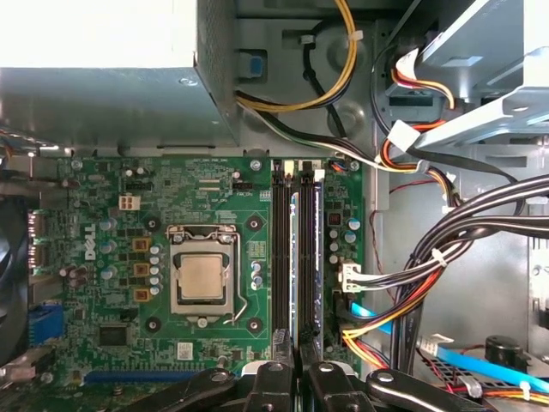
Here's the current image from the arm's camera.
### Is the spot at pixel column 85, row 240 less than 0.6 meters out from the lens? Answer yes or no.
Yes

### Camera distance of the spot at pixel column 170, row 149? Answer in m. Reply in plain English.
The distance from the camera to the spot at pixel column 170, row 149 is 0.257 meters.

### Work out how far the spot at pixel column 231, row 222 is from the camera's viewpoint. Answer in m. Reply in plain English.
In camera coordinates, the spot at pixel column 231, row 222 has a depth of 0.252 meters.

